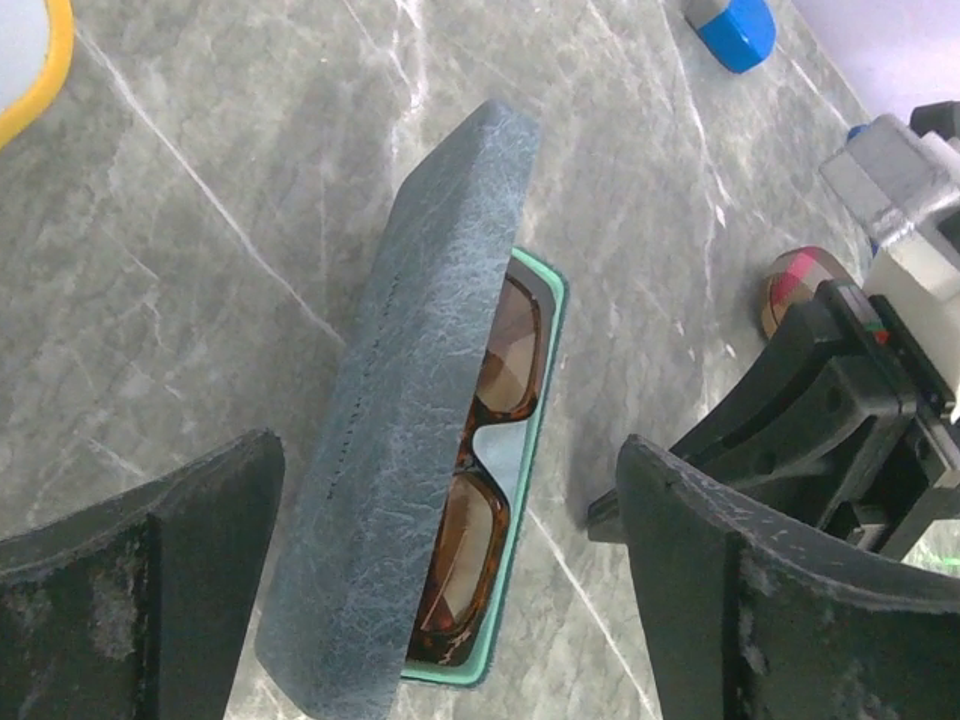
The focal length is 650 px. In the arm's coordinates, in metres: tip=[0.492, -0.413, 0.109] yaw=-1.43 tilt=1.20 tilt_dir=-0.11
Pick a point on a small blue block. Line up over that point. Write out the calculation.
Small blue block: pixel (739, 36)
Spot straight below the gripper: (445, 442)
Offset right in the picture ≈ 0.213 m
Offset up in the picture ≈ 0.250 m
Picture right, in the arm's axes = (cos(yaw), sin(yaw)) = (cos(-1.43), sin(-1.43)) = (0.140, -0.990)
Picture up, in the arm's axes = (-sin(yaw), cos(yaw)) = (0.990, 0.140)
Move = offset right × picture right + offset up × picture up = 0.213 × (0.140, -0.990) + 0.250 × (0.990, 0.140) = (0.277, -0.176) m
New position = tip + move = (0.492, -0.413) + (0.277, -0.176) = (0.769, -0.589) m
Distance to move = √(0.277² + (-0.176)²) = 0.328 m
Lined up before the move (within 0.02 m)? 0.328 ≥ 0.02, so no
